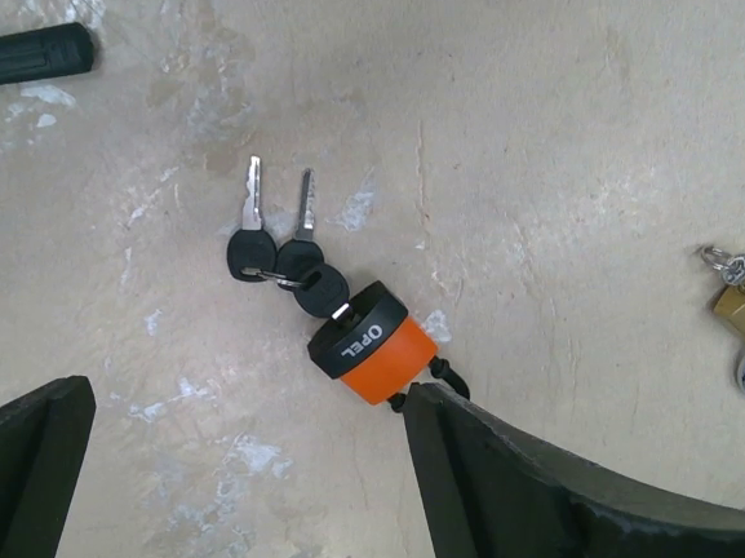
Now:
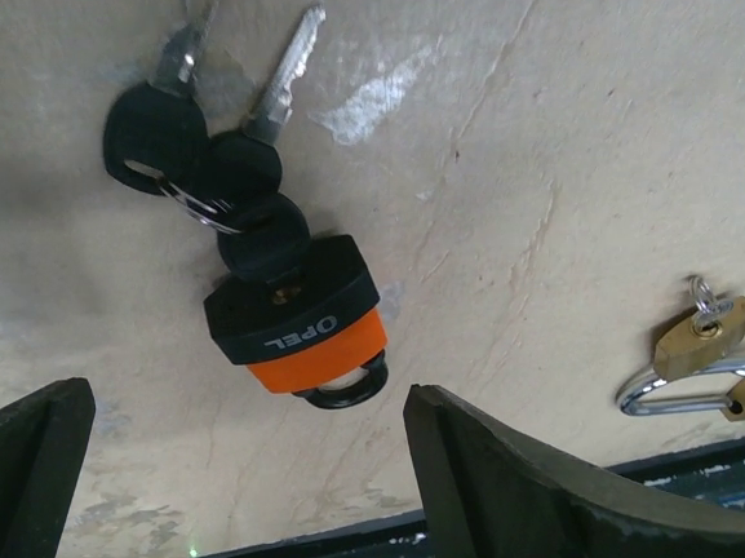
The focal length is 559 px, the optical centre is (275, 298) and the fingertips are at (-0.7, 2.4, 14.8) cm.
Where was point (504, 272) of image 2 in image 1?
[517, 284]
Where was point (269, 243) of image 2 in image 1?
[323, 288]
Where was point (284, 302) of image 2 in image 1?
[346, 325]
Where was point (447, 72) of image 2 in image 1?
[392, 174]
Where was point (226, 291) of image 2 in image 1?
[317, 335]
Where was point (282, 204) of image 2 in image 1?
[325, 268]
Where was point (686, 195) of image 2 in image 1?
[628, 190]
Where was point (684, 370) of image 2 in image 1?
out of view
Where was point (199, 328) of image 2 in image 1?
[316, 373]
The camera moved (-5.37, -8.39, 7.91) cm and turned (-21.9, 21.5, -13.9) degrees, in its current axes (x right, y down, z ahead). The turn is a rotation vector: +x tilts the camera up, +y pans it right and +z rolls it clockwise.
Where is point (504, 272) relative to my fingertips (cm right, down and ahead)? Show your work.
Same point in image 1: (517, 284)
Lens distortion: small
Corrected for the turn = (517, 284) rotated by (21.9, -21.5, 13.9) degrees = (324, 103)
Parallax in x = 324 − 504 = -180 px
Pixels from centre = 324 − 275 = 49 px
Depth = (focal length × move right − pixels from centre × move ahead) ÷ parallax = (559 × (-5.37) − 49 × 7.91) ÷ (-180) = (-3001.83 − 387.59) ÷ (-180) = -3389.42 ÷ (-180) = 18.8 cm
Right of the camera = (x − centre x) × depth ÷ focal length = (504 − 275) × 18.8 ÷ 559 = 7.7 cm
Down from the camera = (y − centre y) × depth ÷ focal length = (272 − 298) × 18.8 ÷ 559 = -0.9 cm
Offset = (right, down, depth) − fingertips = (7.7, -0.9, 18.8) − (-0.7, 2.4, 14.8) = (8.4, -3.3, 4.0) cm
Between the fingers? no
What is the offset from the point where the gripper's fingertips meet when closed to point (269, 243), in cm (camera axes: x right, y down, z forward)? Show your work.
Same point in image 1: (323, 288)
Lens distortion: small
Corrected for the turn = (323, 288) rotated by (21.9, -21.5, 13.9) degrees = (133, 42)
Parallax in y = 42 − 243 = -201 px
Pixels from centre = 42 − 298 = -256 px
Depth = (focal length × move down − pixels from centre × move ahead) ÷ parallax = (559 × (-8.39) − (-256) × 7.91) ÷ (-201) = (-4690.01 − (-2024.96)) ÷ (-201) = -2665.05 ÷ (-201) = 13.3 cm
Right of the camera = (x − centre x) × depth ÷ focal length = (269 − 275) × 13.3 ÷ 559 = -0.1 cm
Down from the camera = (y − centre y) × depth ÷ focal length = (243 − 298) × 13.3 ÷ 559 = -1.3 cm
Offset = (right, down, depth) − fingertips = (-0.1, -1.3, 13.3) − (-0.7, 2.4, 14.8) = (0.6, -3.7, -1.5) cm
Between the fingers? no
